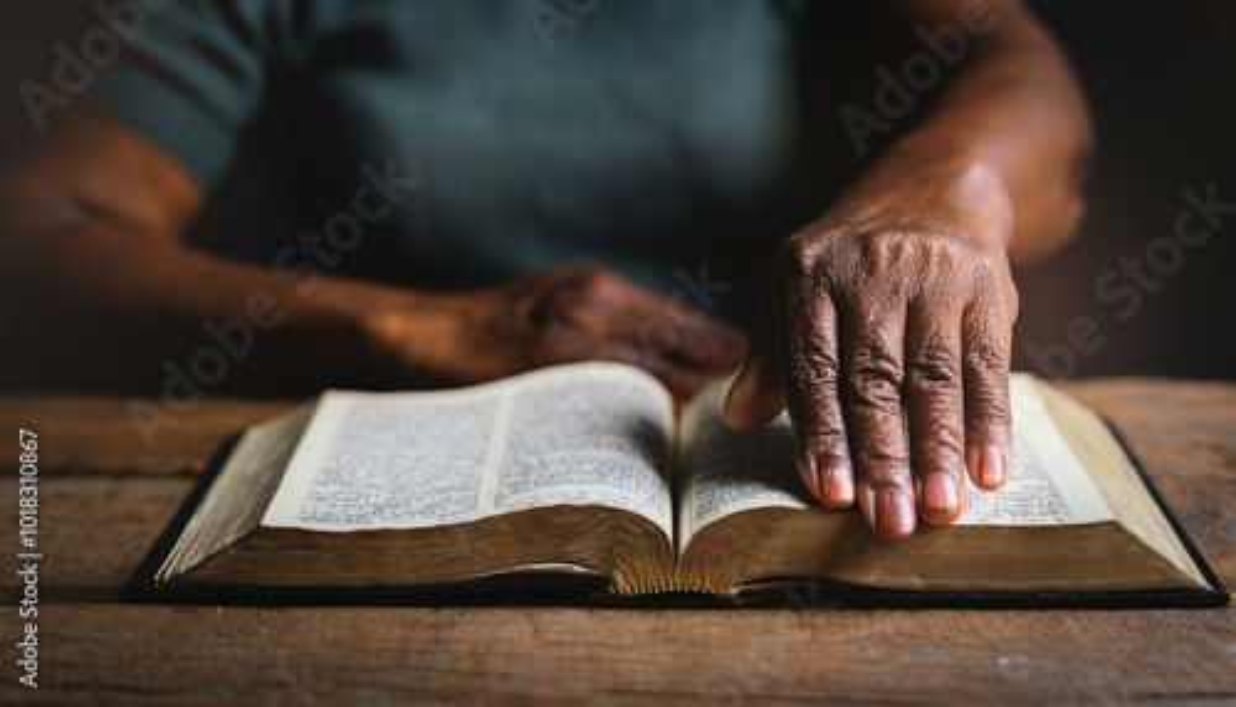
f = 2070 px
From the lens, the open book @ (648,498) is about 684 mm away.
